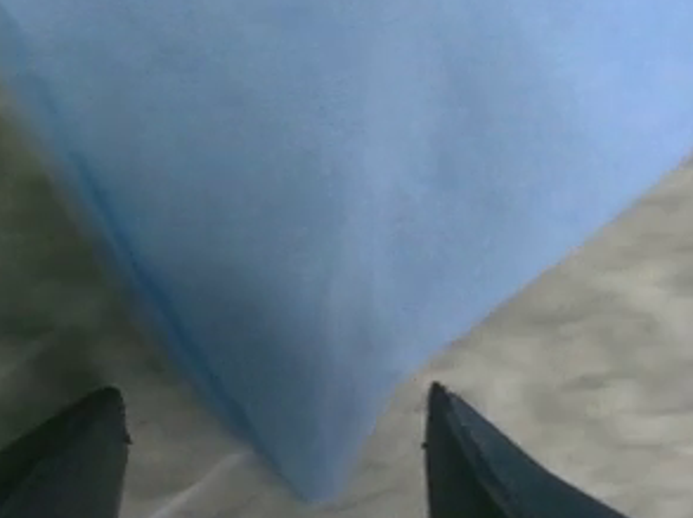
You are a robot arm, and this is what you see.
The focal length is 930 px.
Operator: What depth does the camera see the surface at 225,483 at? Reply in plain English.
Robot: Relative to the camera, the surface at 225,483 sits at a depth of 16.6 centimetres.
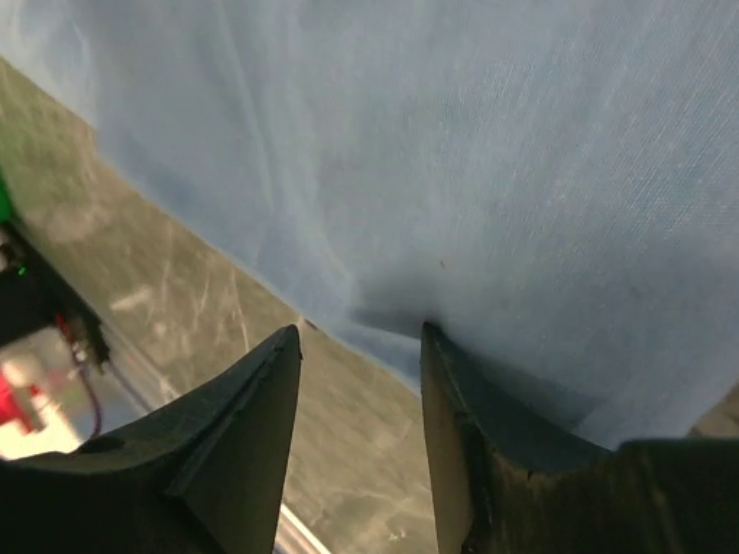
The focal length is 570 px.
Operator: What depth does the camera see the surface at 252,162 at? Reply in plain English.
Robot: Relative to the camera, the surface at 252,162 sits at a depth of 16.2 centimetres.
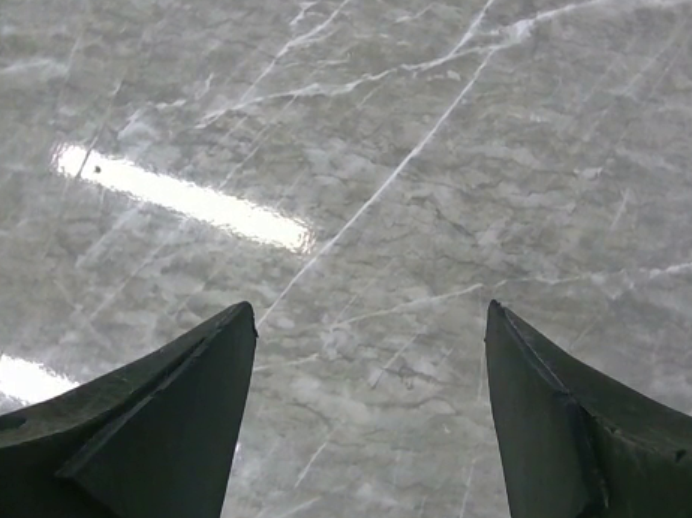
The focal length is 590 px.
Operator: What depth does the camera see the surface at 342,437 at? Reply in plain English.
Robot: Relative to the camera, the surface at 342,437 sits at a depth of 34.4 centimetres.
